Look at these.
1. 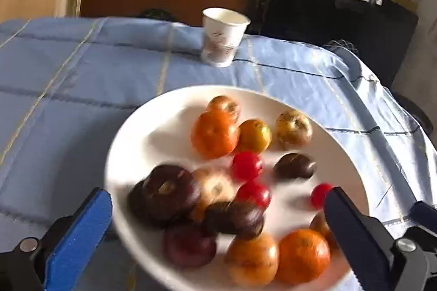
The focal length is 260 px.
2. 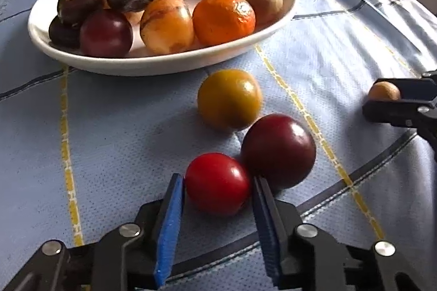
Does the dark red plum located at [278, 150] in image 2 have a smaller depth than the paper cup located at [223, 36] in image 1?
Yes.
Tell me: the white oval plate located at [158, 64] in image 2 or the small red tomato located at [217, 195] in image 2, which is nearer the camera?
The small red tomato.
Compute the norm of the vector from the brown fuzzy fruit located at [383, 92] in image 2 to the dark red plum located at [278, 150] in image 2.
10.9 cm.
